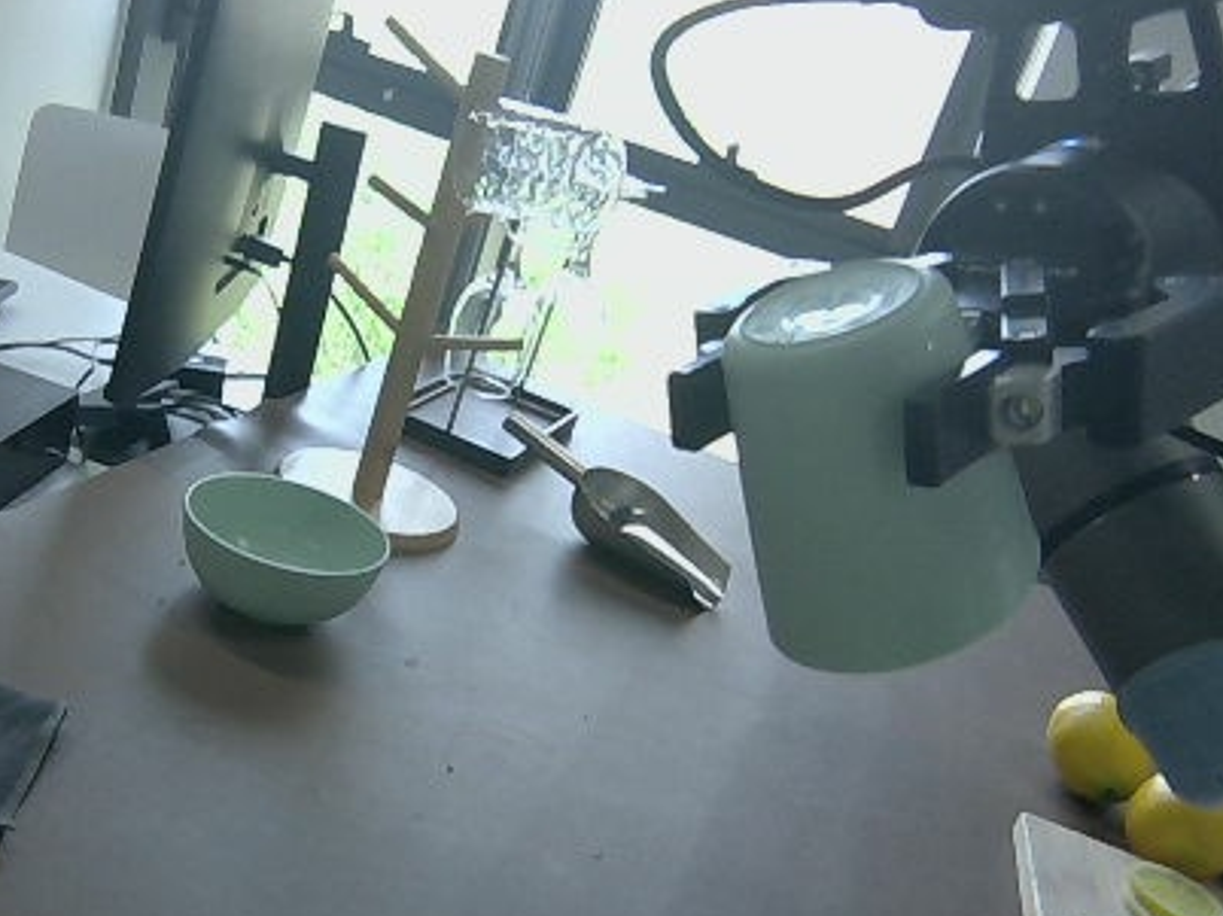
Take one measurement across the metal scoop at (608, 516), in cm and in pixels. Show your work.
Real size: about 6.9 cm
Edges: (593, 543), (631, 478)
Size in pixels = sqrt((631 - 593)^2 + (543 - 478)^2) = 75 px
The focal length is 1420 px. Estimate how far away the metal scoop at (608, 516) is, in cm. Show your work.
Depth = focal length * real size / size in pixels = 1420 * 6.9 / 75 = 130.6 cm
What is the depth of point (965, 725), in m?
1.231
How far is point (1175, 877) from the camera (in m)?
0.951
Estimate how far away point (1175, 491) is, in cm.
43.8
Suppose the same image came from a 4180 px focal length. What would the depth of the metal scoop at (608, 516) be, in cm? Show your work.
Depth = focal length * real size / size in pixels = 4180 * 6.9 / 75 = 384.6 cm
